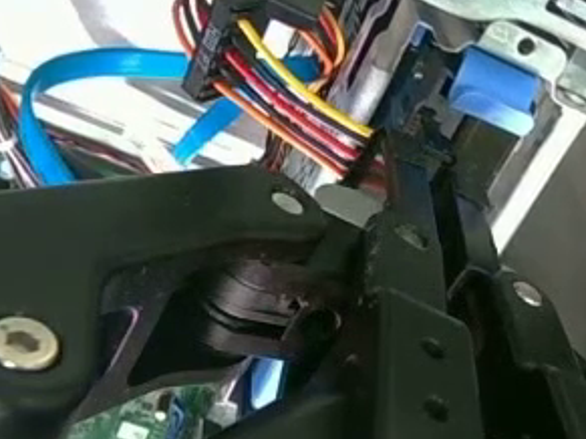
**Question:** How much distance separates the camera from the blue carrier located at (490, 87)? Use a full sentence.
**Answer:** The blue carrier located at (490, 87) sits 15.2 cm from the camera.

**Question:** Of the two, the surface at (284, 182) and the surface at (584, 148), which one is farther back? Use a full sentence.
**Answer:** Looking at the surface at (284, 182) and the surface at (584, 148), the one further back is the surface at (584, 148).

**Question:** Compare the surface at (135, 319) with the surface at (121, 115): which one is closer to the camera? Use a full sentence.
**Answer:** Of the surface at (135, 319) and the surface at (121, 115), the camera is closer to the surface at (135, 319).

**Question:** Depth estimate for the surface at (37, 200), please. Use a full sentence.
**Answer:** Along the camera's viewing axis, the surface at (37, 200) is 8.9 cm out.

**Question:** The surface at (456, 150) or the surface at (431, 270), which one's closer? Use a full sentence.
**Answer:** Of the surface at (431, 270) and the surface at (456, 150), the one in front from the camera's view is the surface at (431, 270).

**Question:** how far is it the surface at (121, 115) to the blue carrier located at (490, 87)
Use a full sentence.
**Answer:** The distance from the surface at (121, 115) to the blue carrier located at (490, 87) is 20.7 cm.

